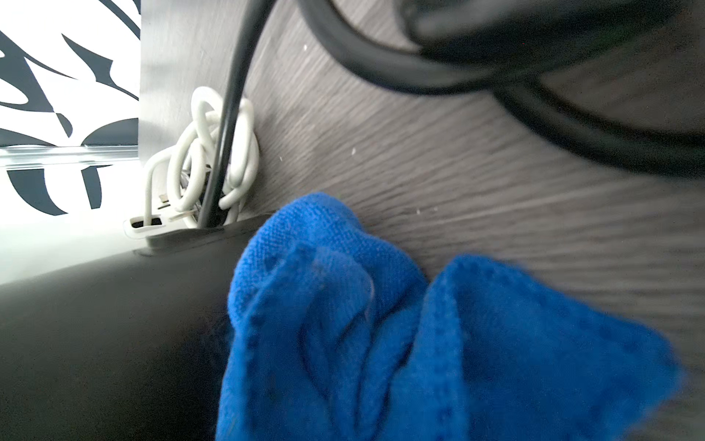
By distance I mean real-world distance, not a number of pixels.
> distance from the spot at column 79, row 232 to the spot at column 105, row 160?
~51.4 cm
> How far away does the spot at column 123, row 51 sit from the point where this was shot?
It's about 37.4 cm away.
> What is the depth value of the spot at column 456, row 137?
Estimated at 6.4 cm.
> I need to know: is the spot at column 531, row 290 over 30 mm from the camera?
Yes.
